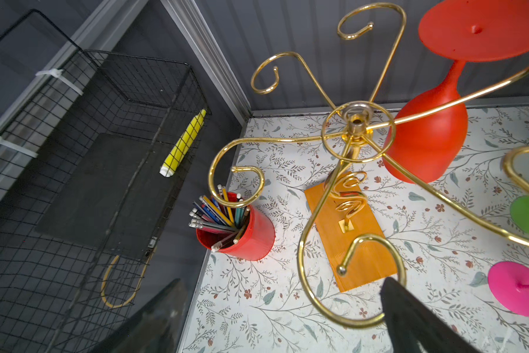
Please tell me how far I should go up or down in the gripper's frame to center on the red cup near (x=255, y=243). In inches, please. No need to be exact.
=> Down by 7 inches.
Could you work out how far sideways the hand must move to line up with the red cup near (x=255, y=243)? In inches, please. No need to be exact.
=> Left by 2 inches.
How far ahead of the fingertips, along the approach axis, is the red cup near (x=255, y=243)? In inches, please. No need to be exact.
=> 9 inches.
